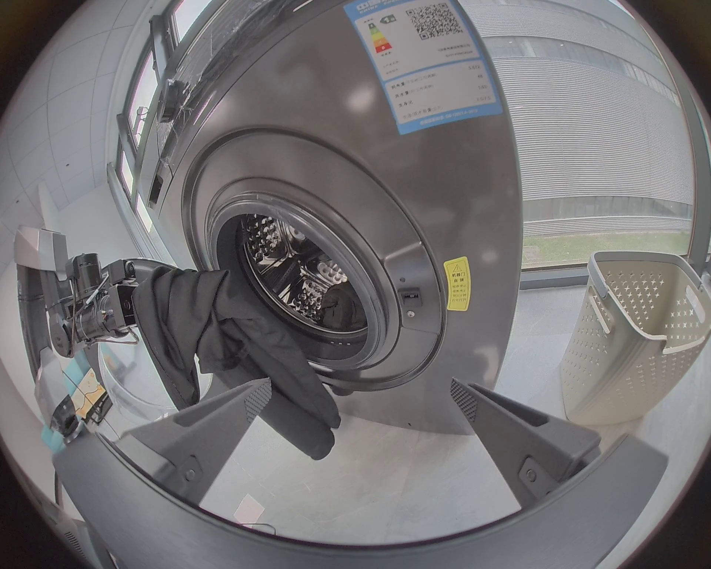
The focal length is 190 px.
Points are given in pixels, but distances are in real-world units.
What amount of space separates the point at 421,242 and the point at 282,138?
140mm

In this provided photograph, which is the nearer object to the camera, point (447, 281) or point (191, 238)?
point (447, 281)

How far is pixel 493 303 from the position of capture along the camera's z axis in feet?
0.471

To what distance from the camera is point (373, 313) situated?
0.213 m

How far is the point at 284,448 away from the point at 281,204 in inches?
27.24

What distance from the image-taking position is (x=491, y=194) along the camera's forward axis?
0.330 feet

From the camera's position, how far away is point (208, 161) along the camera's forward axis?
0.164 metres

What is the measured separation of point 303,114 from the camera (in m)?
0.109

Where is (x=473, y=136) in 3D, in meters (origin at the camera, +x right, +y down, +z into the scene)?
(0.069, -0.087, 0.085)

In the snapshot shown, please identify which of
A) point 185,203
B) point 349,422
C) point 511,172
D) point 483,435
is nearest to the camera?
point 483,435

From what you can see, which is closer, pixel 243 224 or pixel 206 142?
pixel 206 142

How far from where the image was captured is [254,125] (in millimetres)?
124

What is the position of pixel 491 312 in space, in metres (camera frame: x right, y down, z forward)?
(0.121, 0.024, 0.149)

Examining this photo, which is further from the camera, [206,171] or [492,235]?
[206,171]

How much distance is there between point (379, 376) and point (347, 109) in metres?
0.339

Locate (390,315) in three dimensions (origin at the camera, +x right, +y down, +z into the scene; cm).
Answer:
(3.7, 3.3, 20.8)

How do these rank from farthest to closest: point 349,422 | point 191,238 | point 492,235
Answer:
point 349,422, point 191,238, point 492,235

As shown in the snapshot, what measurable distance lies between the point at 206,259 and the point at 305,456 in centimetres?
59.0

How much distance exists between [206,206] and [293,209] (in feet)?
0.532

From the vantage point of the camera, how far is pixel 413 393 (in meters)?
0.290

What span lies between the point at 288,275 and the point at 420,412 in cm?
47.9

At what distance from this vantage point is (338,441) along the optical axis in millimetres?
464

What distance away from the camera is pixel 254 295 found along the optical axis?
1.270ft
